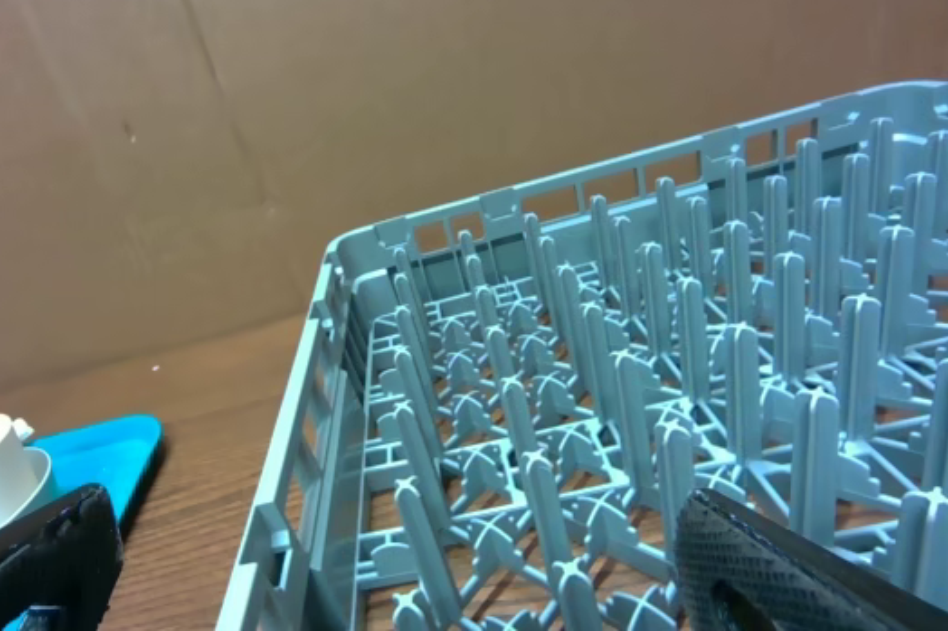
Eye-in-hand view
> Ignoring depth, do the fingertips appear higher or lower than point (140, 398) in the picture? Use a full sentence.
The fingertips are lower in the picture.
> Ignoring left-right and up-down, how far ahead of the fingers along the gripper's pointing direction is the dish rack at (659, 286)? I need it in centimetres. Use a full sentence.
The gripper's remaining advance to be level with the dish rack at (659, 286) is 27.7 cm.
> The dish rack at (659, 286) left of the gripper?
Nope.
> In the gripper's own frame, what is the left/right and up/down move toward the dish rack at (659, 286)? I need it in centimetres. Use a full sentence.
The in-plane displacement from the gripper axis to the dish rack at (659, 286) amounts to 16.9 cm to the right and 7.6 cm down.
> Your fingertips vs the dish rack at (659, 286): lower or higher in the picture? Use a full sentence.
The fingertips are lower in the picture.
